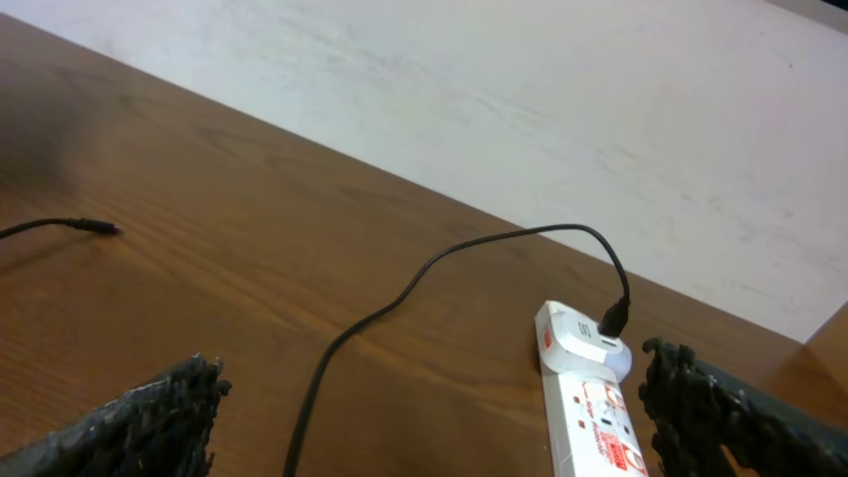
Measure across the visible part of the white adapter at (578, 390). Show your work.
Physical span ≈ 5.8 cm
Endpoints: (545, 395), (617, 386)
Span in the image = √((617 - 545)² + (395 - 386)²) = 73 px
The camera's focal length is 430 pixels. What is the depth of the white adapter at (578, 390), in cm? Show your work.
Distance from the camera = focal length × physical span / span in the image = 430 × 5.8 / 73 = 34.2 cm
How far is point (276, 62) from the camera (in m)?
0.569
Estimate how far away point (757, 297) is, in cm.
61.6
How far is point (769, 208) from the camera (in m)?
0.559
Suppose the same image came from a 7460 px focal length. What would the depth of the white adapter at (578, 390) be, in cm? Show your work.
Distance from the camera = focal length × physical span / span in the image = 7460 × 5.8 / 73 = 592.7 cm
